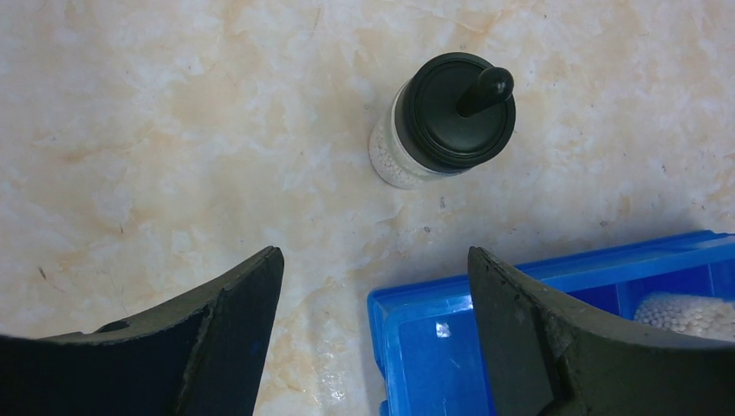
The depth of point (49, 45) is 26.0 centimetres.
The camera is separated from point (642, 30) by 35.3 centimetres.
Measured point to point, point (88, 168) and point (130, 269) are 7.7 centimetres apart.
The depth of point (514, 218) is 31.8 centimetres.
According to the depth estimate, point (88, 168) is 26.0 centimetres from the camera.
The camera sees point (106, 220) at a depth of 26.1 centimetres.
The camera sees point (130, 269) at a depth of 26.2 centimetres.
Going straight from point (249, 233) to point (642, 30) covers 40.3 centimetres.
